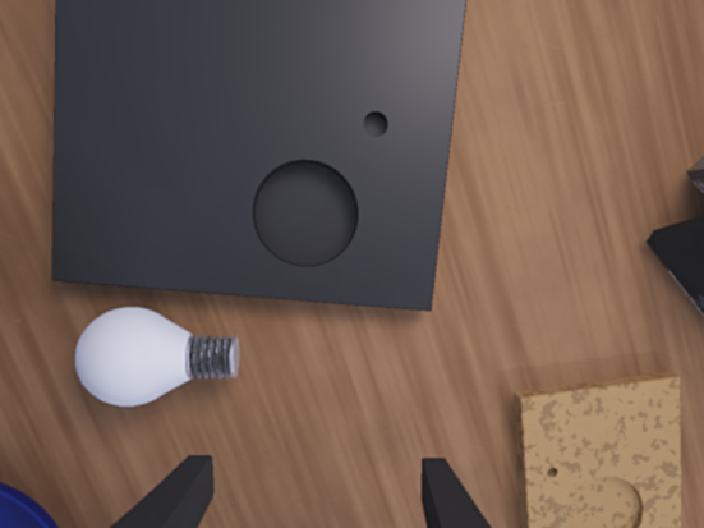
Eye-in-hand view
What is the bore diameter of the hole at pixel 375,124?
About 0.9 cm
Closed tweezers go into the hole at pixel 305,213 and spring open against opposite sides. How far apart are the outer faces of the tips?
About 4.1 cm
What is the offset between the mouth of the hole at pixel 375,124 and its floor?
About 0.6 cm
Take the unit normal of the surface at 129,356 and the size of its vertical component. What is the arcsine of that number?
About 68°
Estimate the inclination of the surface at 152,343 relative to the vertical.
About 46°
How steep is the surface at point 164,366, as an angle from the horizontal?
About 30°
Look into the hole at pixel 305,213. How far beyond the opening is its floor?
About 0.9 cm
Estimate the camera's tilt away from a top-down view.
About 5°
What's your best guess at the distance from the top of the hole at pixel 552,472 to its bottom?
About 0.3 cm
